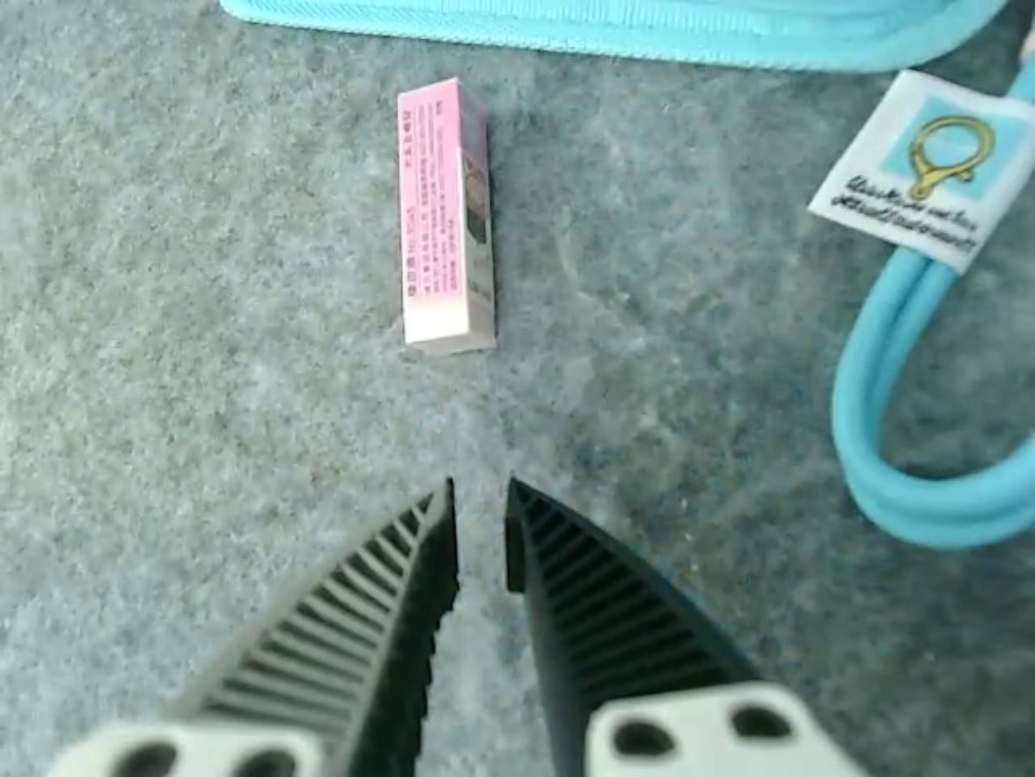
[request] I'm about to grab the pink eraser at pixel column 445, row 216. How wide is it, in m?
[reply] Approximately 0.02 m.
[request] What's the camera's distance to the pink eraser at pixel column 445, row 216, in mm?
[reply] It's about 150 mm away.
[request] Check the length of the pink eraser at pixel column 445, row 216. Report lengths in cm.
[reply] close to 6 cm
